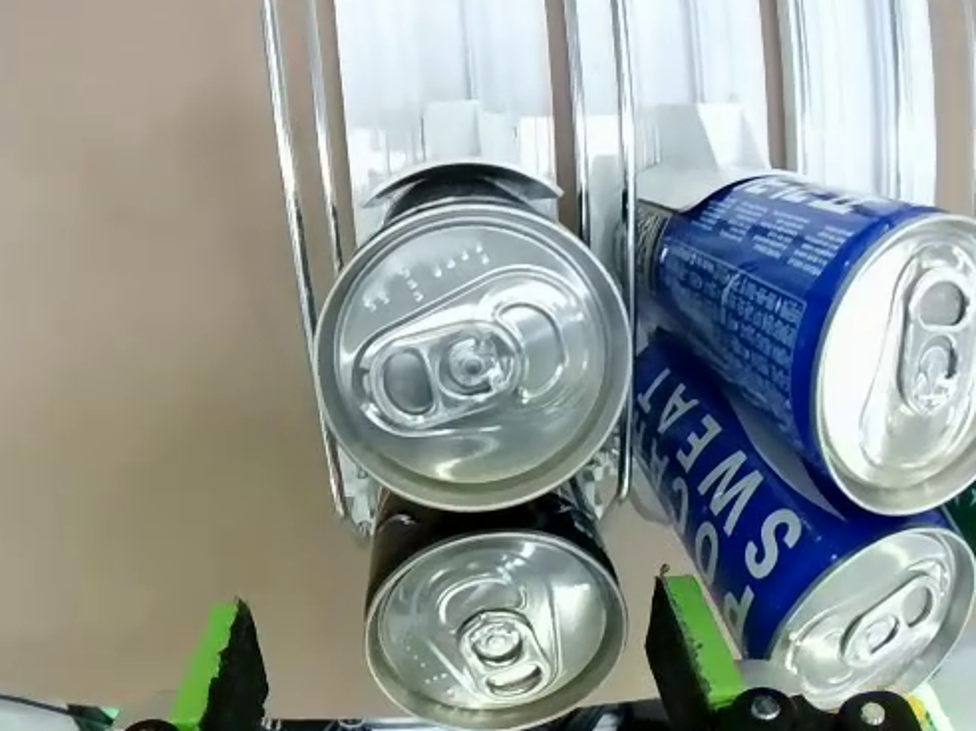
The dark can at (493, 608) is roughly 5.0cm across.
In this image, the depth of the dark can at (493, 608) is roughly 13.3cm.
